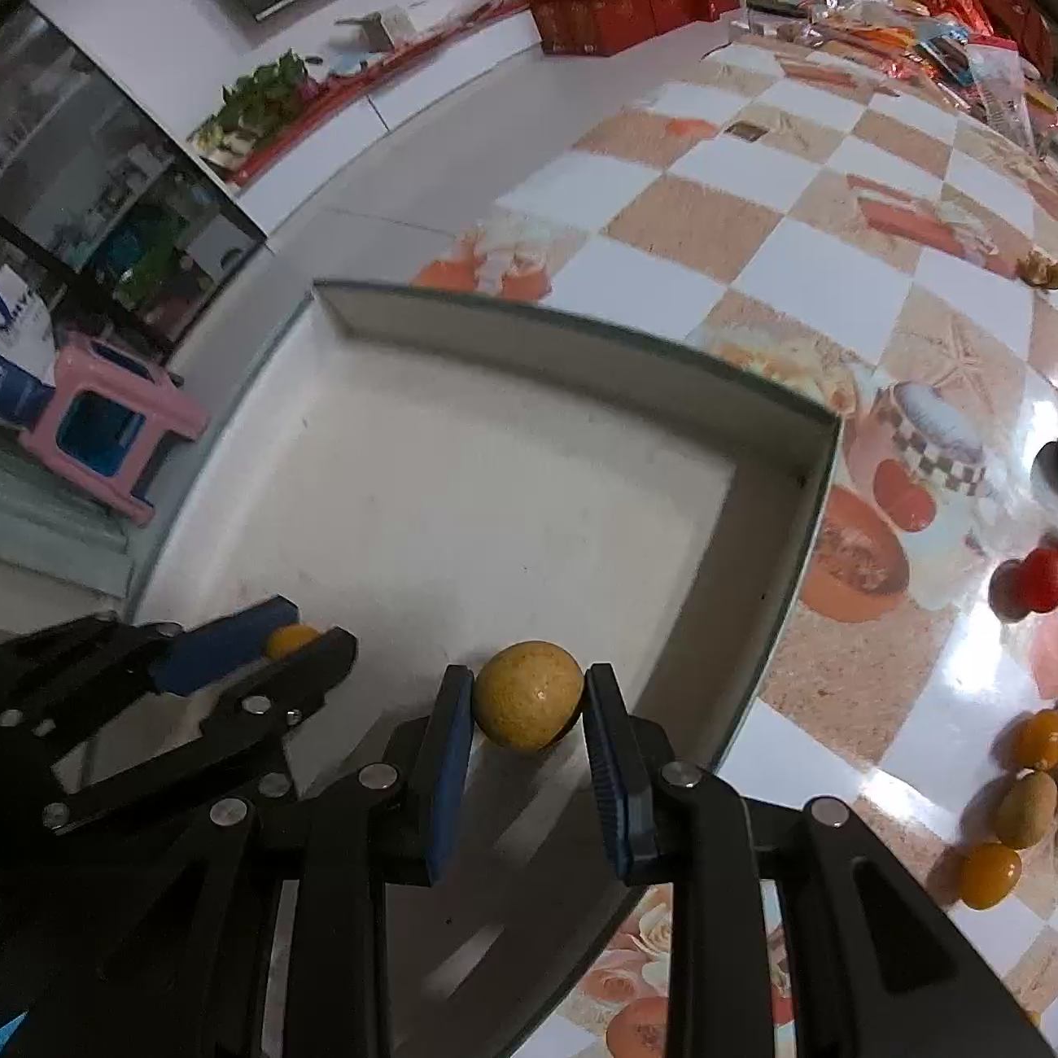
Find the small brown square tile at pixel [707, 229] in the camera frame (x right, y down, z forward) and report its coordinates in centimeters.
(8.0, -14.5, 17.8)
